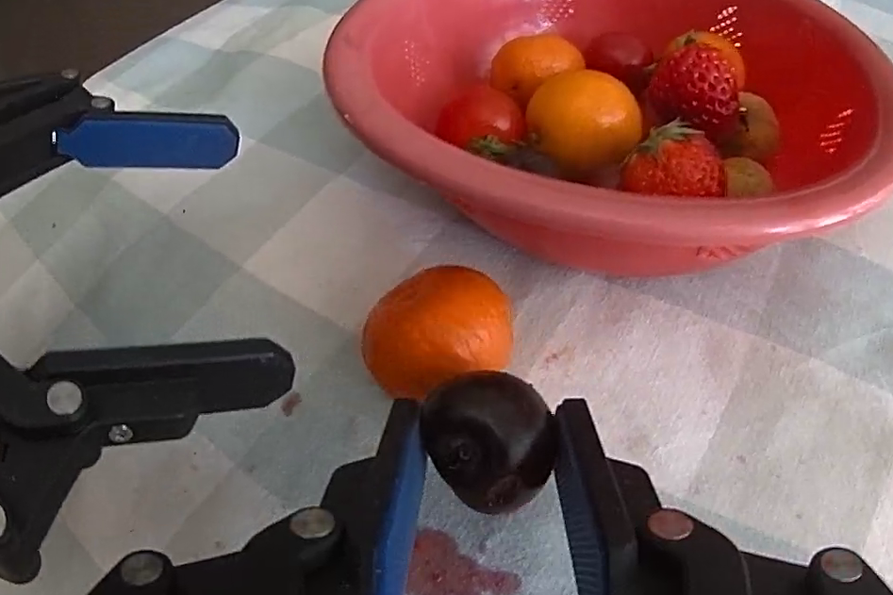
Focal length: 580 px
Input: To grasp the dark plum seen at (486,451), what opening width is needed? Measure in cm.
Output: roughly 2.5 centimeters
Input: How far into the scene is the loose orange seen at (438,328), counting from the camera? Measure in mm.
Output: roughly 142 millimeters
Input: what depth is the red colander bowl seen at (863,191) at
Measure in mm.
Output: roughly 113 millimeters
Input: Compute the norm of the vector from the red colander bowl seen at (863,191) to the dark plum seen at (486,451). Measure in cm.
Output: roughly 10.2 centimeters
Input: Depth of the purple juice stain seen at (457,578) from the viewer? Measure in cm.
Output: roughly 12.3 centimeters
